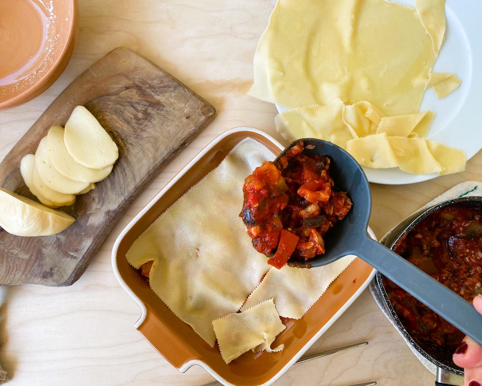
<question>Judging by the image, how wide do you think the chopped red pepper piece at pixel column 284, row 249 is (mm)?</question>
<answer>Approx. 16 mm</answer>
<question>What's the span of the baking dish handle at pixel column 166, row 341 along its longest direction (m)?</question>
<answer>Approx. 0.08 m</answer>
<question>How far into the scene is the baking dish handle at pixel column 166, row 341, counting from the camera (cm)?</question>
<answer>Approx. 50 cm</answer>
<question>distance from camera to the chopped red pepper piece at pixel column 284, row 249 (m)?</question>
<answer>Approx. 0.42 m</answer>
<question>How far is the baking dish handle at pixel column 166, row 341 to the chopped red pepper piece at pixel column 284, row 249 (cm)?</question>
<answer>Approx. 20 cm</answer>
